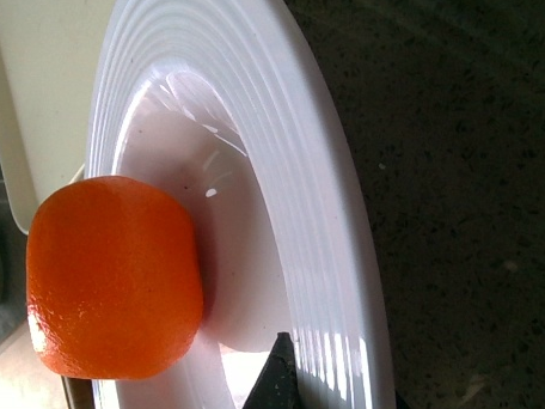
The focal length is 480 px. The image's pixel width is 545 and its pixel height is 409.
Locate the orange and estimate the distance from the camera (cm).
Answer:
(114, 278), 14.1 cm

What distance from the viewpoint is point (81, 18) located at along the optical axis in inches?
10.83

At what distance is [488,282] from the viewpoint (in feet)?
0.392

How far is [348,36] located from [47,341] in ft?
0.426

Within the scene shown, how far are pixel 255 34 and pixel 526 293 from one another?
0.289 ft

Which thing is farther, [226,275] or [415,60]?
[226,275]

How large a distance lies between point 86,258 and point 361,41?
0.340 ft

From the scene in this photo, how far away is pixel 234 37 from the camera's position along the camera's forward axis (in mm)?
90

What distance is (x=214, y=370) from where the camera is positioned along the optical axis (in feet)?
0.557

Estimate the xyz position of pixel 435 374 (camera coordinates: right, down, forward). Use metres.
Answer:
(0.046, 0.049, 0.131)

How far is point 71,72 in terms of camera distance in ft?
0.944

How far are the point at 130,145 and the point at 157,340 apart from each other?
74 mm

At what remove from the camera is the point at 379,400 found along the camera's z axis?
59 mm

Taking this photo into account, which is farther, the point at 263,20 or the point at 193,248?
the point at 193,248

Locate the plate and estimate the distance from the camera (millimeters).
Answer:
(292, 211), 76 millimeters

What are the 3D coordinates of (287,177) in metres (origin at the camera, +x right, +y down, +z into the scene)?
(0.002, -0.004, 0.075)

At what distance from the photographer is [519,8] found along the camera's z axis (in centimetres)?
11.7

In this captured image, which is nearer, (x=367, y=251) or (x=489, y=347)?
(x=367, y=251)

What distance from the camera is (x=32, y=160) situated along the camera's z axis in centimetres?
33.6
